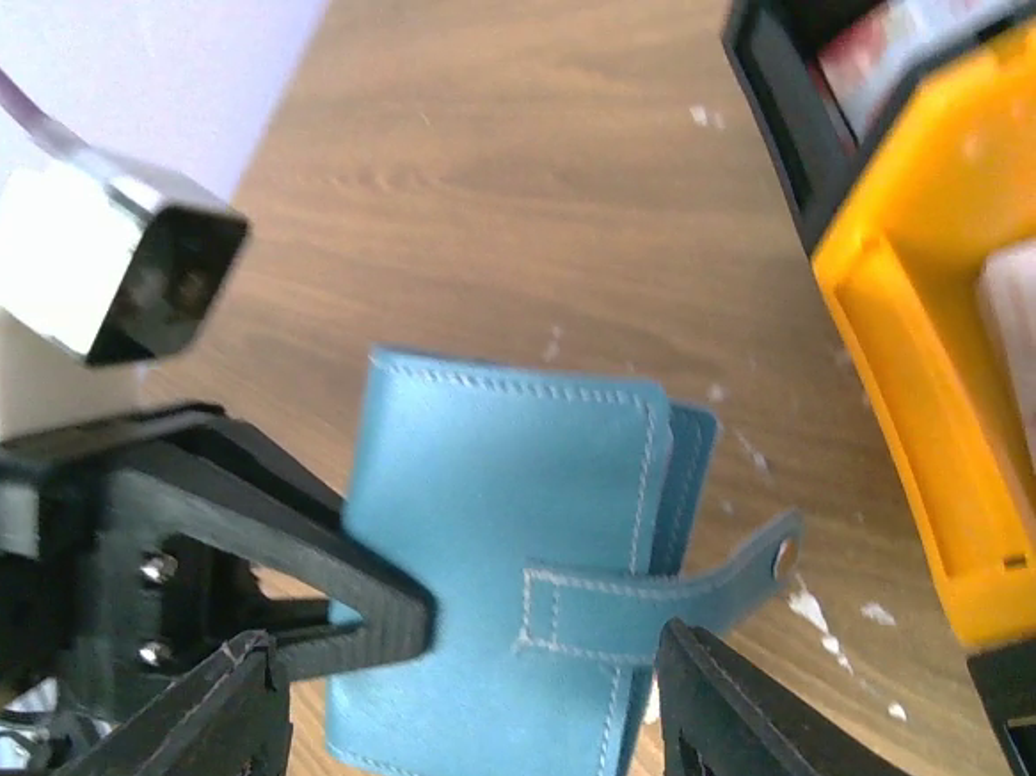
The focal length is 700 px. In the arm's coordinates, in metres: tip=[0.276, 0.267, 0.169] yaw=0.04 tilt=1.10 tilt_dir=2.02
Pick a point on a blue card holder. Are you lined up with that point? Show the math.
Blue card holder: pixel (535, 496)
Where the gripper would land if lowered vertically: (805, 733)
Gap right in the picture ≈ -0.009 m
Gap up in the picture ≈ 0.039 m
Picture right, in the arm's axes = (cos(yaw), sin(yaw)) = (cos(0.04), sin(0.04)) = (0.999, 0.040)
Picture up, in the arm's axes = (-sin(yaw), cos(yaw)) = (-0.040, 0.999)
Move = gap right · picture right + gap up · picture up = -0.009 · (0.999, 0.040) + 0.039 · (-0.040, 0.999) = (-0.011, 0.039) m
Goal = tip + move = (0.276, 0.267) + (-0.011, 0.039) = (0.265, 0.306) m
Length of the move = √((-0.011)² + 0.039²) = 0.041 m
Lined up (within 0.02 m)? 0.041 ≥ 0.02, so no
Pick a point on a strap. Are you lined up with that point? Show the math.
Strap: pixel (580, 613)
Where the gripper would land if lowered vertically: (805, 733)
Gap right in the picture ≈ -0.011 m
Gap up in the picture ≈ 0.018 m
Picture right, in the arm's axes = (cos(yaw), sin(yaw)) = (cos(0.04), sin(0.04)) = (0.999, 0.040)
Picture up, in the arm's axes = (-sin(yaw), cos(yaw)) = (-0.040, 0.999)
Move = gap right · picture right + gap up · picture up = -0.011 · (0.999, 0.040) + 0.018 · (-0.040, 0.999) = (-0.012, 0.018) m
Goal = tip + move = (0.276, 0.267) + (-0.012, 0.018) = (0.264, 0.285) m
Length of the move = √((-0.012)² + 0.018²) = 0.022 m
Lined up (within 0.02 m)? 0.022 ≥ 0.02, so no
